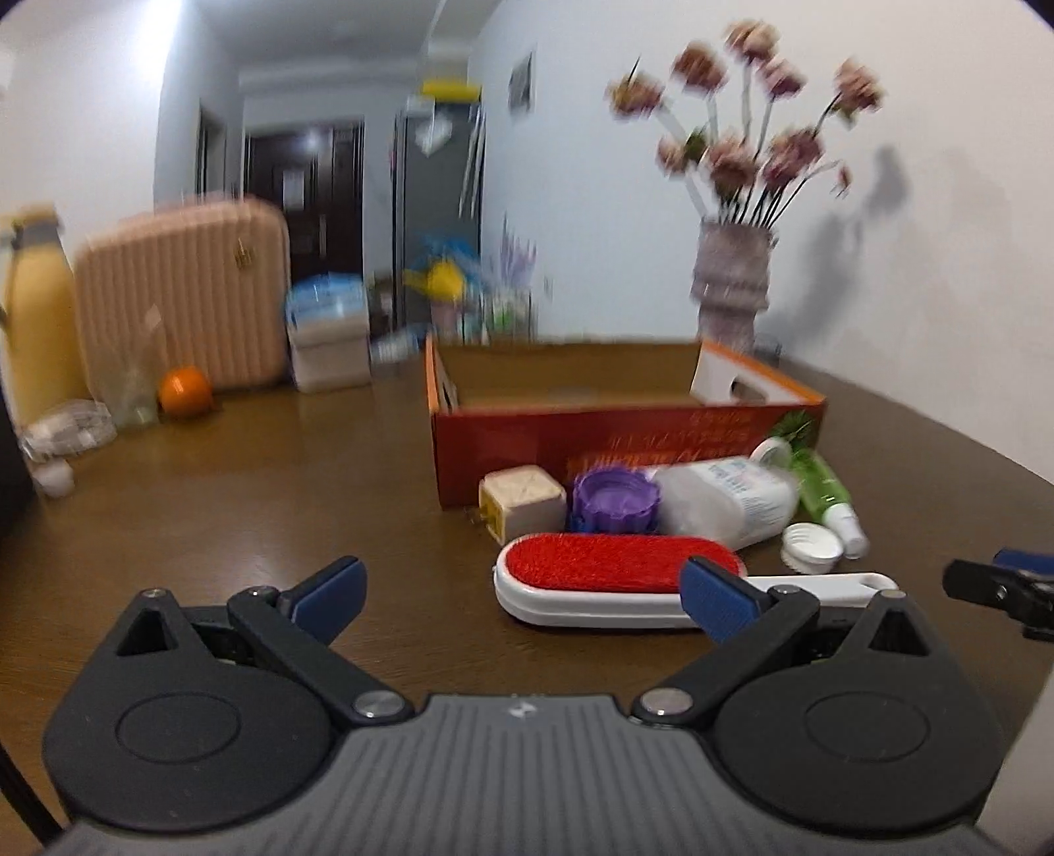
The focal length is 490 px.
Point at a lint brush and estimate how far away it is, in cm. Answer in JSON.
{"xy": [613, 582], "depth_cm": 22.5}
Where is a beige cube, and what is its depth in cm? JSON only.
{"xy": [520, 496], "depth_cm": 29.4}
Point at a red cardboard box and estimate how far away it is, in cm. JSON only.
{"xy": [591, 446], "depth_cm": 33.9}
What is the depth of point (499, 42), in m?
2.264
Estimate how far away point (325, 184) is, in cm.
397.5
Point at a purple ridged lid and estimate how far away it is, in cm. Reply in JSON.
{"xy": [616, 496], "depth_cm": 29.3}
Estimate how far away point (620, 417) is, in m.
0.334
